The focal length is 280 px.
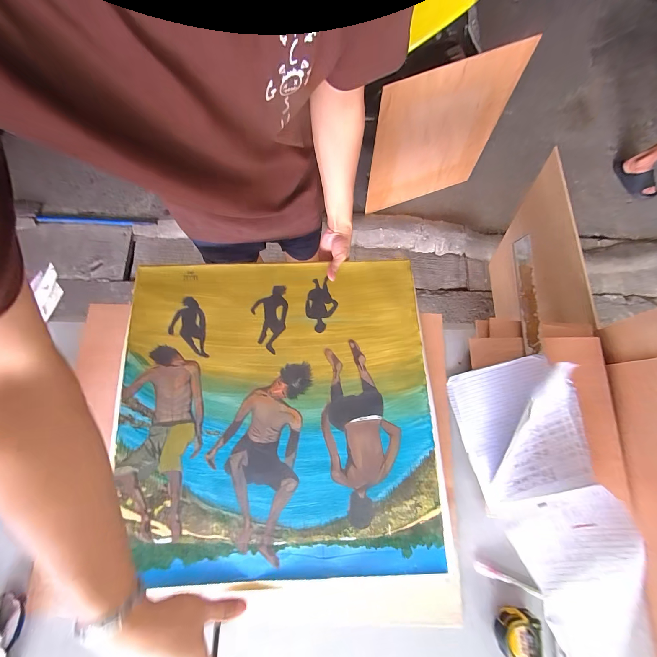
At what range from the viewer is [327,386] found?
1.878 feet

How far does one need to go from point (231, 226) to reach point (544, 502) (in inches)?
30.09

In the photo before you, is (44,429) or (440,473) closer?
(44,429)

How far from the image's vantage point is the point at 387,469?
21.07 inches

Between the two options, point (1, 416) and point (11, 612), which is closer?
point (1, 416)

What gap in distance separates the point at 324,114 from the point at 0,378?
497mm

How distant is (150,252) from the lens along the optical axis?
4.824ft

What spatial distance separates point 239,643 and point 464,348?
67.6 centimetres

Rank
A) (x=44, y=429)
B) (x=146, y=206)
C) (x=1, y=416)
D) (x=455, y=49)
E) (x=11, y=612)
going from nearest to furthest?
(x=1, y=416) < (x=44, y=429) < (x=11, y=612) < (x=455, y=49) < (x=146, y=206)

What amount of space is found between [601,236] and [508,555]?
5.502ft

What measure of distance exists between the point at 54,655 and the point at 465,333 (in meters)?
0.955

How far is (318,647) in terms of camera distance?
19.80 inches

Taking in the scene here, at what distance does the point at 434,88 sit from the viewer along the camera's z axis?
0.994m

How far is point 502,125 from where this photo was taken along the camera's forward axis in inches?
63.04

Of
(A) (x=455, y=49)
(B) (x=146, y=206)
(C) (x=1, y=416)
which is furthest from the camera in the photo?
(B) (x=146, y=206)

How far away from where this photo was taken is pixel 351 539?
512mm

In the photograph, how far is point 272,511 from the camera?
52.4 cm

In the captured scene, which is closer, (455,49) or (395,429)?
(395,429)

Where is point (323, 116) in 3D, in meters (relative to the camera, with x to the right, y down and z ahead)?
(-0.008, -0.332, 0.440)

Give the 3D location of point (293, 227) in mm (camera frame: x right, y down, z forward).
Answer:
(-76, -223, 621)

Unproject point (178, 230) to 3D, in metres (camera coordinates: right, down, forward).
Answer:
(-0.784, -0.512, 1.472)

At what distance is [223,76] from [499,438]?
65.9 cm

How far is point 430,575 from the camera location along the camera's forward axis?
50.4 centimetres
